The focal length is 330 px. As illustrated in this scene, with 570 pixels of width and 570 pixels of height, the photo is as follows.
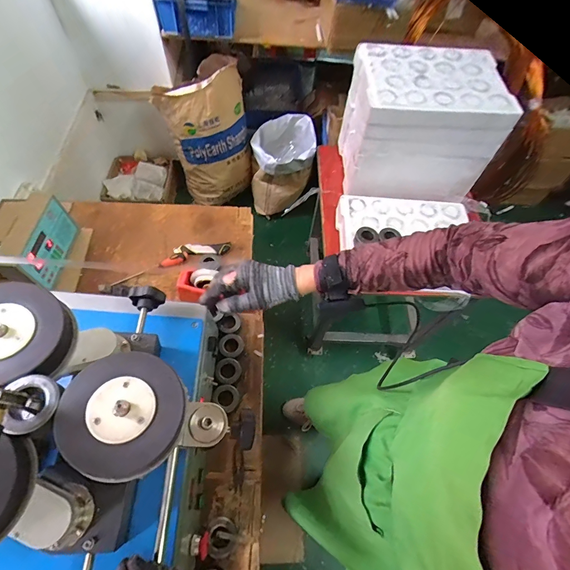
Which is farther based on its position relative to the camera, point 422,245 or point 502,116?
point 502,116

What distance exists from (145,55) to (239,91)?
40.0 centimetres

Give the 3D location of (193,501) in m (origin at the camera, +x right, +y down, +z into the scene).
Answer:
(-0.163, 0.385, 0.596)

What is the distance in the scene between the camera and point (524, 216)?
211.3 centimetres

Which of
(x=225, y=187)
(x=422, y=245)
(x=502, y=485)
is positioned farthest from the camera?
(x=225, y=187)

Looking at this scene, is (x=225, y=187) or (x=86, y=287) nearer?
(x=86, y=287)

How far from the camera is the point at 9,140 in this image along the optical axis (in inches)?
43.38

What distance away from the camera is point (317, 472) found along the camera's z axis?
1.254 meters

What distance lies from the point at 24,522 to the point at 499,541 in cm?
48.3

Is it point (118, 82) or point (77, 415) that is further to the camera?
point (118, 82)

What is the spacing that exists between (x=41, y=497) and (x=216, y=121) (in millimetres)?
1477

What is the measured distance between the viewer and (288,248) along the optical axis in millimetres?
1969

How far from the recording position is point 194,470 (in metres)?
0.605

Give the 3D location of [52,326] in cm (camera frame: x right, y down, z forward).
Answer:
(-28.4, 5.1, 40.7)

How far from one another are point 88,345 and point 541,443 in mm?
533

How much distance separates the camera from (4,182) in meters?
1.074

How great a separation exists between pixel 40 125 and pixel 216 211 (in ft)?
2.563

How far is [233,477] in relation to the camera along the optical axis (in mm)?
709

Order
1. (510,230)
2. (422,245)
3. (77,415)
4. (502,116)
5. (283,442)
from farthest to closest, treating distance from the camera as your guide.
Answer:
(283,442), (502,116), (422,245), (77,415), (510,230)

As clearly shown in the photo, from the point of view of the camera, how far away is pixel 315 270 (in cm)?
47.3

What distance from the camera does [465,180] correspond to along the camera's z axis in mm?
991

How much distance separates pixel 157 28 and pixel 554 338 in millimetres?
1639

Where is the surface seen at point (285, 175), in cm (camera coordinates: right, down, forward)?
(0.2, -55.8, 169.0)
